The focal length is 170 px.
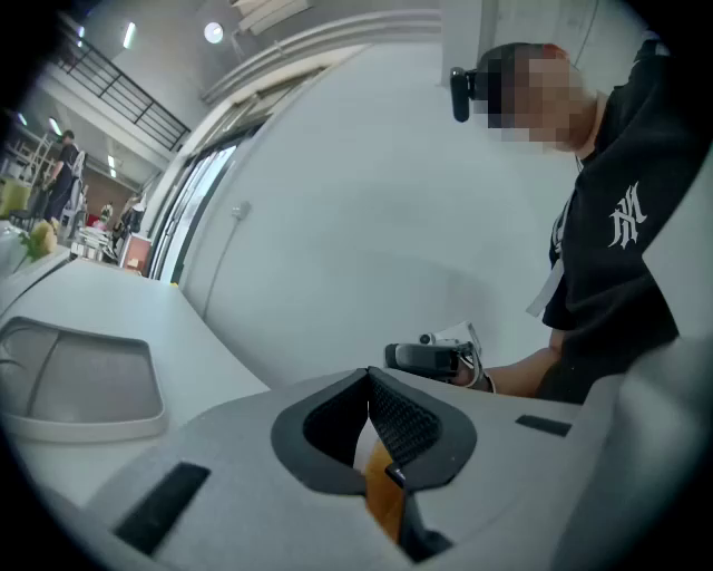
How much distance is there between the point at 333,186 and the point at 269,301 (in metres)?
0.468

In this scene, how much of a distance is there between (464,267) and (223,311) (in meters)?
0.853

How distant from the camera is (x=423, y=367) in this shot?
0.165 m

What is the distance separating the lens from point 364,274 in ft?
1.591

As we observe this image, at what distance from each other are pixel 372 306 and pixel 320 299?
158 millimetres

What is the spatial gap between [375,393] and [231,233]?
32.62 inches

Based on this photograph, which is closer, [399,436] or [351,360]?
[399,436]

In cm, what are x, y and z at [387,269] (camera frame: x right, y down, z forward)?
(7.9, -4.3, 47.8)

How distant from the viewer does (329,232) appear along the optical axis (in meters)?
0.531

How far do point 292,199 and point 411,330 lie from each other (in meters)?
0.628

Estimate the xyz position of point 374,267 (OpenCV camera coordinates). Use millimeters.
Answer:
(44, -50, 485)

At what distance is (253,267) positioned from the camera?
0.559 metres

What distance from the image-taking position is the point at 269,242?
22.33 inches

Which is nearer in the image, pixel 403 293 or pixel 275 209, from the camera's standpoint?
pixel 403 293

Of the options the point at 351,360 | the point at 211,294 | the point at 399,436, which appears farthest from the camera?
the point at 211,294

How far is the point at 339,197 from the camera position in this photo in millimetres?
550

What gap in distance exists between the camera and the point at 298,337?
1.583 ft

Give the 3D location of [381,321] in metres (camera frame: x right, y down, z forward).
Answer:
(0.060, 0.103, 0.453)

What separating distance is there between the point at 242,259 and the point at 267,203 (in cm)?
25.3

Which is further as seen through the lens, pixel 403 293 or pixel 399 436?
pixel 403 293

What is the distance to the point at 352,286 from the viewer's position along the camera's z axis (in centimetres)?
48.4

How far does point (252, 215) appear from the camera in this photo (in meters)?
0.613

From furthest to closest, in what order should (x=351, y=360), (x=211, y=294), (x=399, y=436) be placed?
(x=211, y=294)
(x=351, y=360)
(x=399, y=436)
